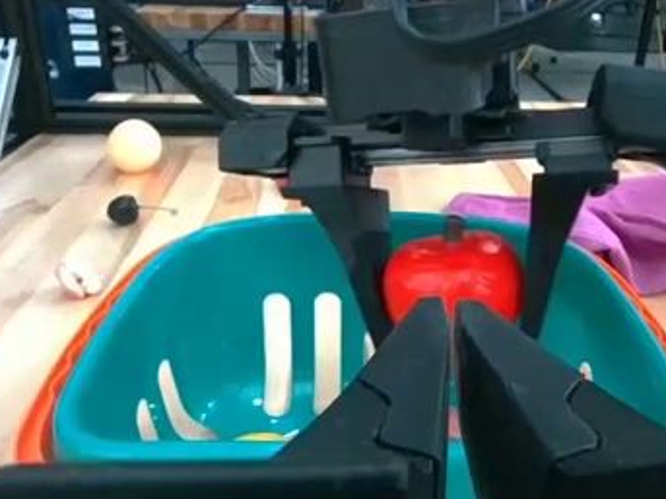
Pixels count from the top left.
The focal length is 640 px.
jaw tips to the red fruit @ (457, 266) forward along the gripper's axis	12.1 cm
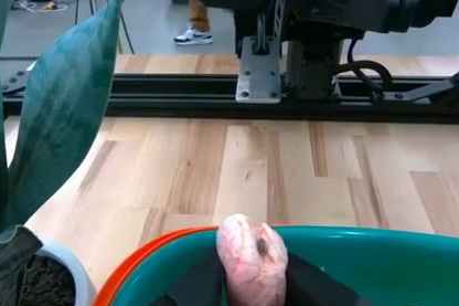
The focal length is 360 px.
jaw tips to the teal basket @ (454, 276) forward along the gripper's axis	4.0 cm
